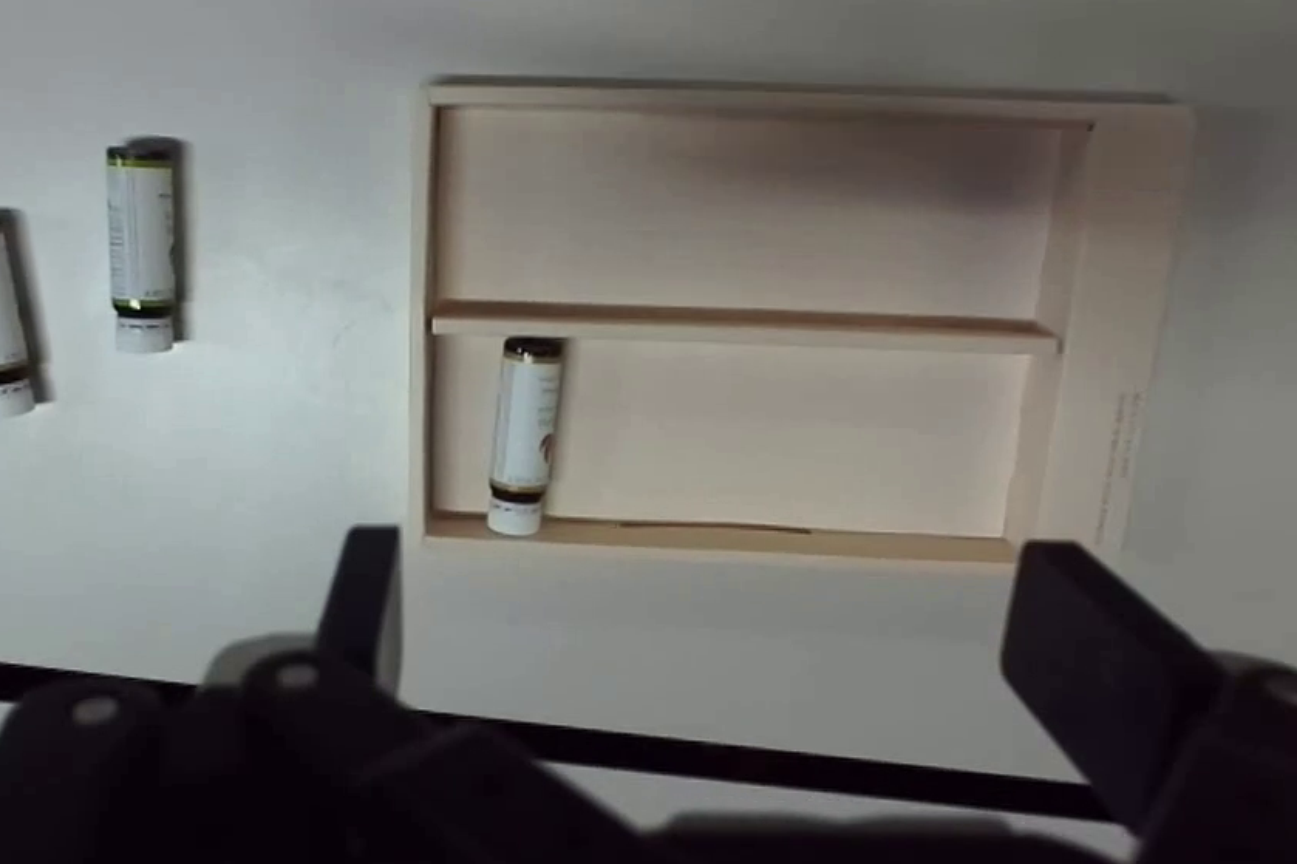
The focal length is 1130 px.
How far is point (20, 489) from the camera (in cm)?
48.0
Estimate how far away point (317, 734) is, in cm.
10.6
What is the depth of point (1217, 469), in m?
0.474
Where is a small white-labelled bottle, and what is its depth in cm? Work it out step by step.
Pixel: (531, 360)
Edges: (512, 536), (535, 339)
Span in pixels = sqrt((535 - 512)^2 + (536 - 339)^2) = 198 px
Actual span: about 8.2 cm
Depth = focal length * actual span / span in pixels = 1130 * 8.2 / 198 = 46.8 cm
